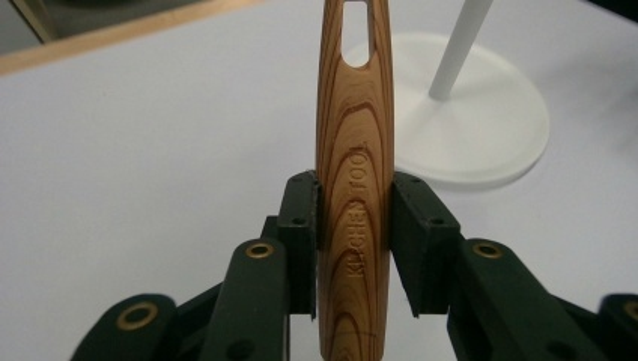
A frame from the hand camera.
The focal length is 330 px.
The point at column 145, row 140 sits 0.287 meters from the camera.
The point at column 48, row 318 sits 0.199 meters from the camera.
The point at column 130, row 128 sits 0.294 meters from the camera.
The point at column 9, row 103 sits 0.307 meters from the camera.
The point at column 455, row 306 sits 0.074 meters from the camera.
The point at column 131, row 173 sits 0.264 meters from the camera.
